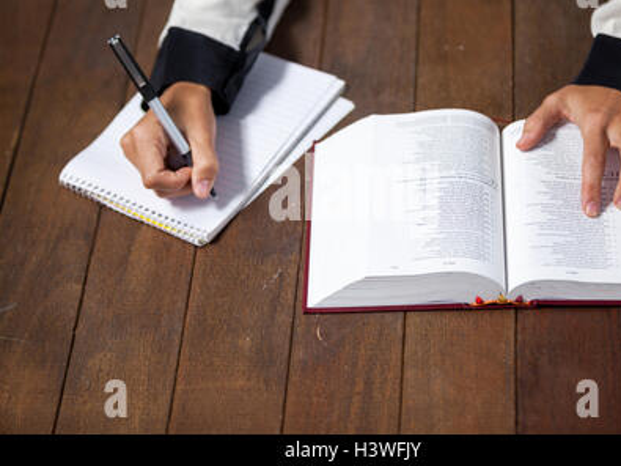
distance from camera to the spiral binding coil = 34 inches.
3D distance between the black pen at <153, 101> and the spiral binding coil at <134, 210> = 4 inches.
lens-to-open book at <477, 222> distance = 31 inches.
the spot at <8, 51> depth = 38 inches.
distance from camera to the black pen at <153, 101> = 32 inches.
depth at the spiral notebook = 35 inches.
